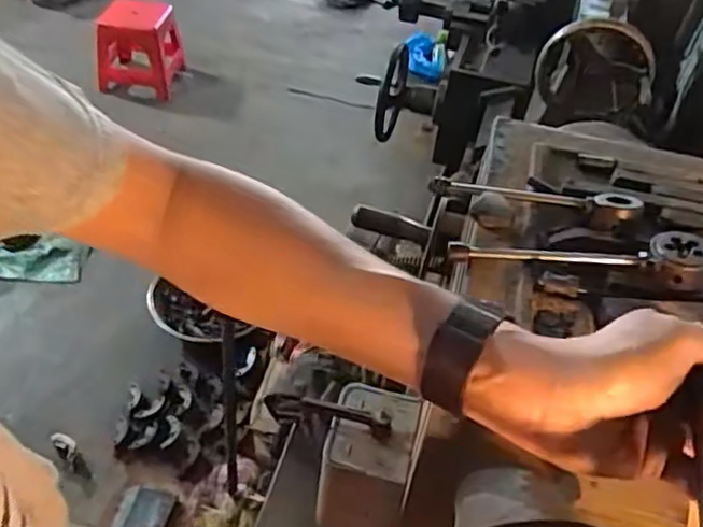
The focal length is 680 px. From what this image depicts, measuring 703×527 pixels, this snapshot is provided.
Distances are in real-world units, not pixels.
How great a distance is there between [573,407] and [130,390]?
58.14 inches

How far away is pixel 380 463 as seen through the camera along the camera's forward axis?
0.608m

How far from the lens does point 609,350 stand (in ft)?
0.975

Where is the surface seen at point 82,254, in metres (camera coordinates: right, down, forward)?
(-0.804, -0.027, 2.025)

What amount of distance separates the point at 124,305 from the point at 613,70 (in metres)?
1.338

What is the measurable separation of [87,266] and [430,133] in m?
1.543

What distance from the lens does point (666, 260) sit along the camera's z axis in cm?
50.1

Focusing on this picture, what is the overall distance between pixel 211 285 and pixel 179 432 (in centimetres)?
127.9

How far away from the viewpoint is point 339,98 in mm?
2860

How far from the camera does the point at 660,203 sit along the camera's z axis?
590 millimetres

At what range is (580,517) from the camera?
0.427 metres

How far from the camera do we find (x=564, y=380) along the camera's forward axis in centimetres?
29.8

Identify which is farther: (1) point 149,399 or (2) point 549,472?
(1) point 149,399

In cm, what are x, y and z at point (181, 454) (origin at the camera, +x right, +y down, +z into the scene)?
(-38.9, 43.7, 155.0)

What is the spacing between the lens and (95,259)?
6.519 ft

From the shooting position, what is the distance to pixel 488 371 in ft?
1.028

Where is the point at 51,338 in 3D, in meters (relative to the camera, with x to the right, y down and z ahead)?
(-0.750, 0.187, 1.691)

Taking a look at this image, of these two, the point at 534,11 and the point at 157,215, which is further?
the point at 534,11

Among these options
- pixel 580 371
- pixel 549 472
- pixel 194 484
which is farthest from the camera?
pixel 194 484

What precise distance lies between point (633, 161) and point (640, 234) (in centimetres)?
13.6

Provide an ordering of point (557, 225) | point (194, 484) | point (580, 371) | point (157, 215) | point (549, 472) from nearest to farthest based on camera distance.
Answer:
1. point (580, 371)
2. point (157, 215)
3. point (549, 472)
4. point (557, 225)
5. point (194, 484)

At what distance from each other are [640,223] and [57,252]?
6.017ft

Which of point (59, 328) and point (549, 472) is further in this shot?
point (59, 328)
